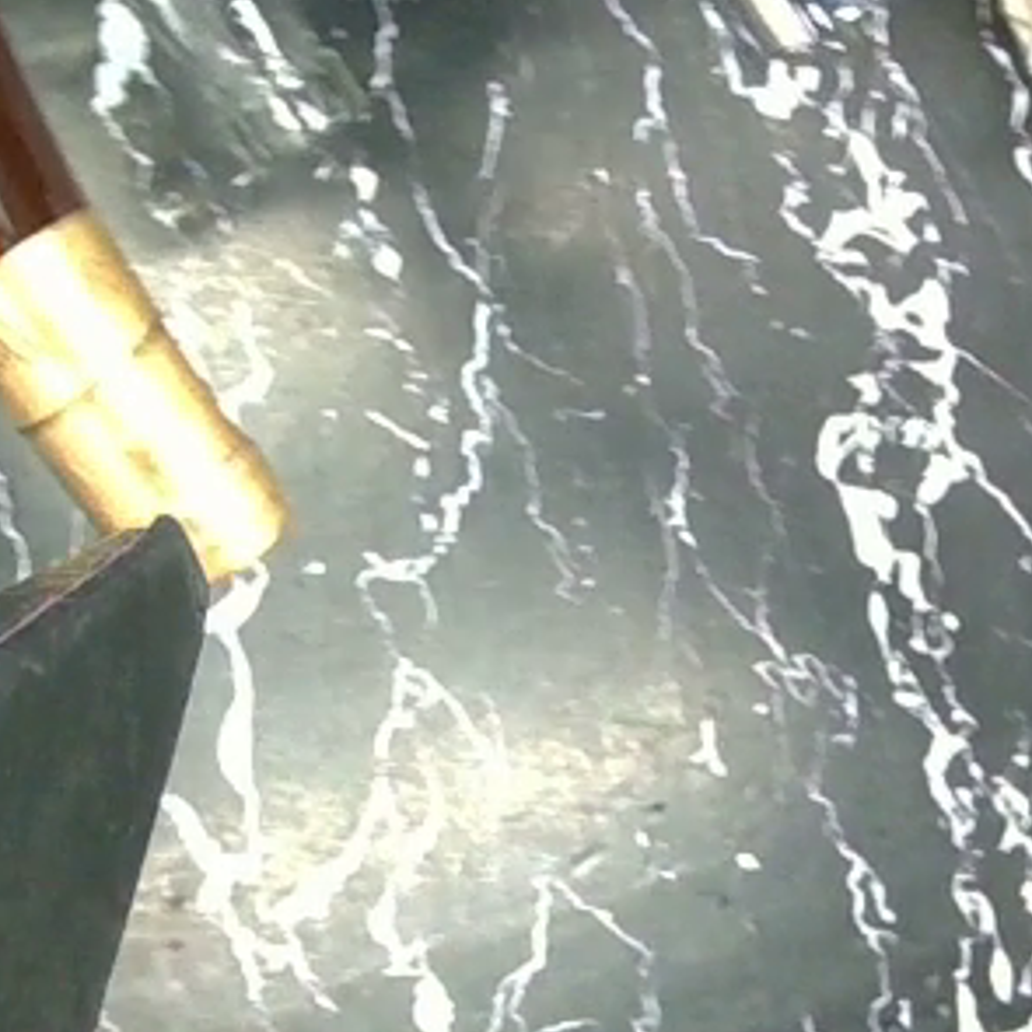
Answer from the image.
So the gripper opens to 4 cm. Is the gold foil cap at (x=47, y=323) too wide for it?
no
Camera stays still; the gold foil cap at (x=47, y=323) moves. Right or left to be horizontally centred?
right
